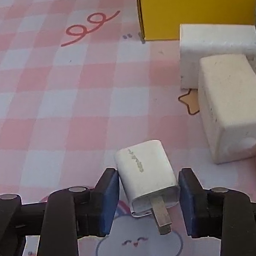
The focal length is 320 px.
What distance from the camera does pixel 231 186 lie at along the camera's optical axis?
0.174 metres

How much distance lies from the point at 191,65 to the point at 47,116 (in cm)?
10.5

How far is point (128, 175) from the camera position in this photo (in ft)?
0.479

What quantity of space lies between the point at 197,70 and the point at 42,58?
134 mm

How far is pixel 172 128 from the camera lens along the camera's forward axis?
0.666 feet

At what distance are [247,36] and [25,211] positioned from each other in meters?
0.163

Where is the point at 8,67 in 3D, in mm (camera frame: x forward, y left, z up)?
(258, 103, 50)

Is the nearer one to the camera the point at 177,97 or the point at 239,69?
the point at 239,69

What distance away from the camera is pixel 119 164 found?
15.1 centimetres

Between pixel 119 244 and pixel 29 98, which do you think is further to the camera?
pixel 29 98

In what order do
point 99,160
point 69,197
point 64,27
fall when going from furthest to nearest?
1. point 64,27
2. point 99,160
3. point 69,197

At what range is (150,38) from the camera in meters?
0.253

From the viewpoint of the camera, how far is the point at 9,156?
205mm

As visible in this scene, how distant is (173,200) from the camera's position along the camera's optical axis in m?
0.153

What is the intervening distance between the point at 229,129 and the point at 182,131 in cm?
5.0

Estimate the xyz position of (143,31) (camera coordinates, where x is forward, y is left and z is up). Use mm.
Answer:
(247, -12, 77)

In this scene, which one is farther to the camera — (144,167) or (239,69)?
(239,69)

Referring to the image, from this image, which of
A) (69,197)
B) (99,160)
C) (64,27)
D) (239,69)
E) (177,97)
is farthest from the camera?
(64,27)

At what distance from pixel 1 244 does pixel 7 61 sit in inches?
8.73

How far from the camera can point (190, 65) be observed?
0.648 feet

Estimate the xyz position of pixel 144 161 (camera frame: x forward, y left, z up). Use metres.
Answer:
(0.149, -0.007, -0.016)

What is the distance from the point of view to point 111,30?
0.270 meters
